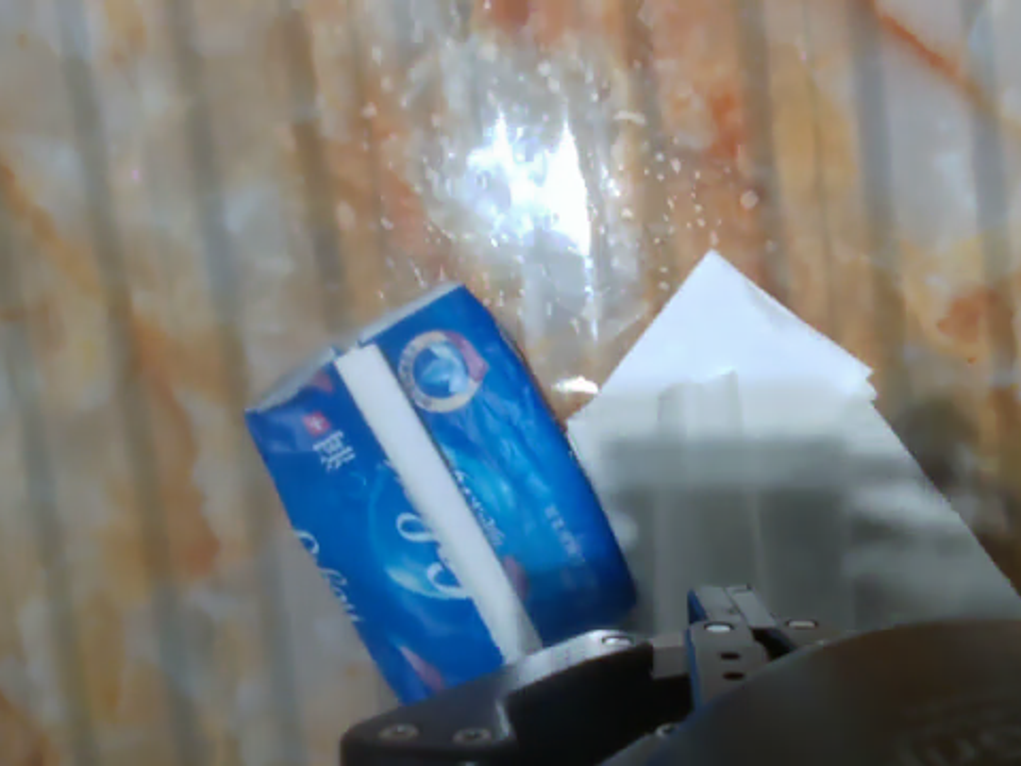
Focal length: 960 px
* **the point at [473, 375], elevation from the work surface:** 0.043 metres.
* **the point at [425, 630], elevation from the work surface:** 0.051 metres.
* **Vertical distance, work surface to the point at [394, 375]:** 0.050 metres.
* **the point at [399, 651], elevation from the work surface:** 0.047 metres.
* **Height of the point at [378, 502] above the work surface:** 0.049 metres.
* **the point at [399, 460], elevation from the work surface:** 0.052 metres.
